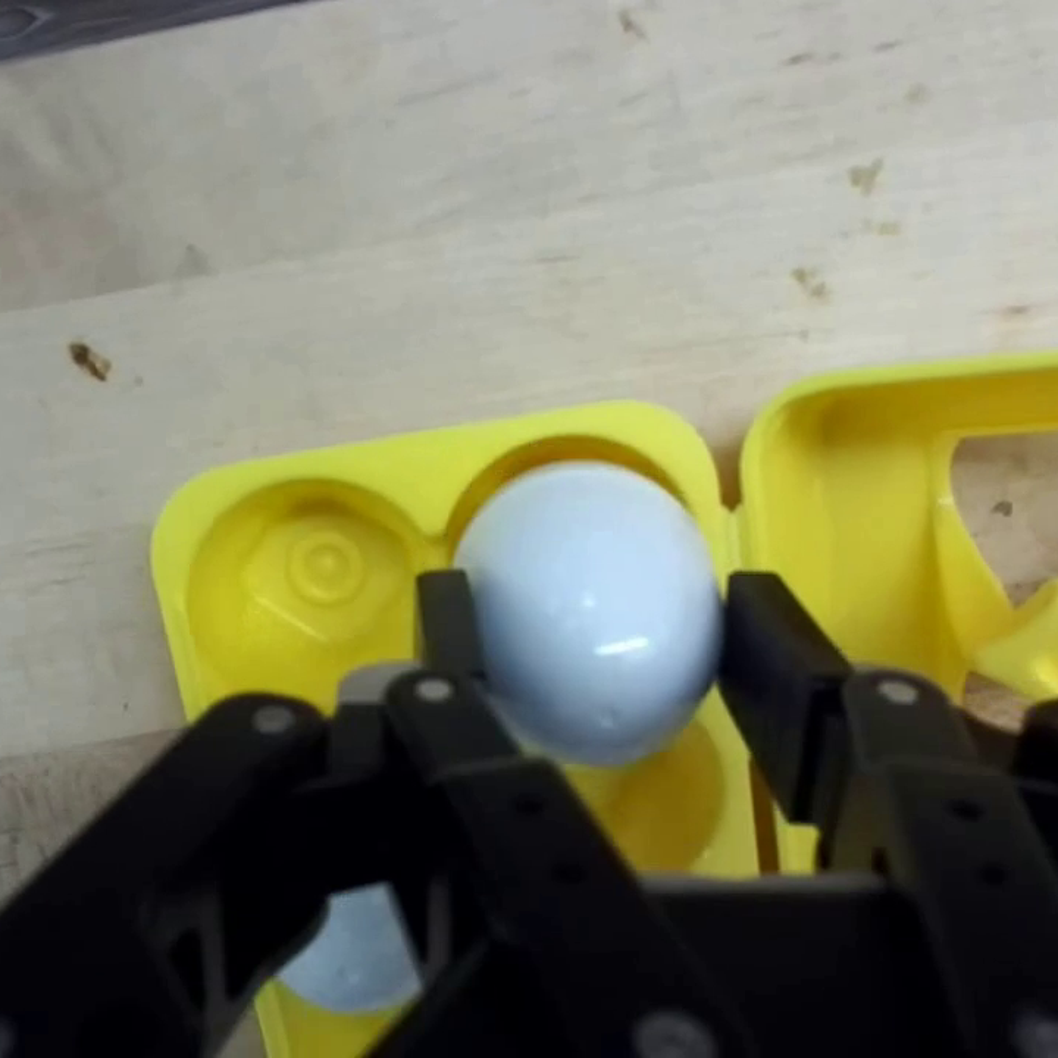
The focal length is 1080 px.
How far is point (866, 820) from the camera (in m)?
0.110
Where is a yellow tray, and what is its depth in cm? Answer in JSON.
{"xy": [300, 534], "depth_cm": 21.7}
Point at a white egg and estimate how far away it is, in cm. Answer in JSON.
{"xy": [587, 563], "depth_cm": 16.6}
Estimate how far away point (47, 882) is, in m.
0.092
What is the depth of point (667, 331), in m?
0.213
